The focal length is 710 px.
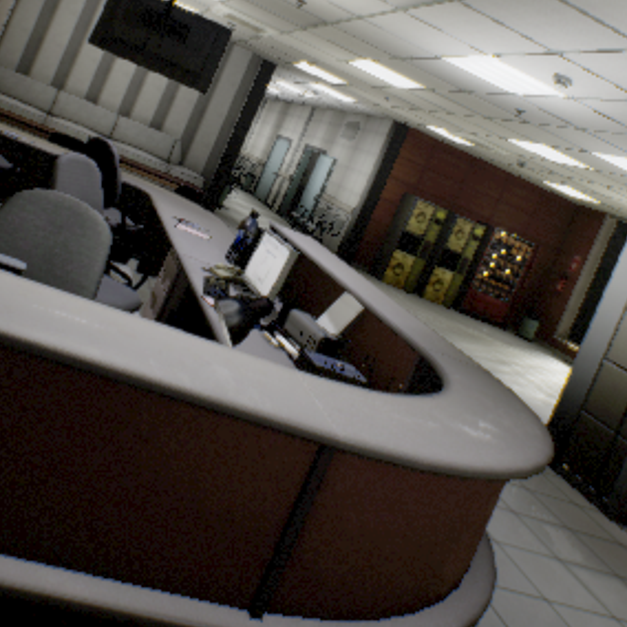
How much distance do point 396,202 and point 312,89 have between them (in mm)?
3215

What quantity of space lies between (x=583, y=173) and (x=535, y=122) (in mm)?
3066

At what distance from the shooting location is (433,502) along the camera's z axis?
5.81ft

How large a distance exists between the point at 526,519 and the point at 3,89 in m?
11.1

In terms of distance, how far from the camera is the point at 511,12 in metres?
4.95

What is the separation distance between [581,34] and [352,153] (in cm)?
1192

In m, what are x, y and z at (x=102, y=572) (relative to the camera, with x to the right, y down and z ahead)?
(-0.41, 0.48, 1.48)

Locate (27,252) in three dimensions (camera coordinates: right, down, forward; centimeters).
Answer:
(-102, -22, 248)

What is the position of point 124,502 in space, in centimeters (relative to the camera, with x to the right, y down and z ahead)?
(-37, 35, 145)

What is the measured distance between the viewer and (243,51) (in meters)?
13.3

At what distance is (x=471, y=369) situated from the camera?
9.12 ft

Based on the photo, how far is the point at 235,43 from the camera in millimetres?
13038

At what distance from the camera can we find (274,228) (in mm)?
4691

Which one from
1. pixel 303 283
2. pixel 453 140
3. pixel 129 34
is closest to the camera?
pixel 303 283

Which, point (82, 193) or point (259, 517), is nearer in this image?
point (259, 517)

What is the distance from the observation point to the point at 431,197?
1561cm

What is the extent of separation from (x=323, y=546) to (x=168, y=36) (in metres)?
7.34

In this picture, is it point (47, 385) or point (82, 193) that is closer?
point (47, 385)

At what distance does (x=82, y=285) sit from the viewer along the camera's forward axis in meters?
2.49

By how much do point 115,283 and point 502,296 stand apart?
13059 mm

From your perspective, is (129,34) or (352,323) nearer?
(352,323)

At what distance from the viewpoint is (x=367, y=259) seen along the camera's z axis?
1561cm

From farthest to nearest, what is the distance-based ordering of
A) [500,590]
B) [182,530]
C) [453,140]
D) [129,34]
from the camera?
[453,140] → [129,34] → [500,590] → [182,530]
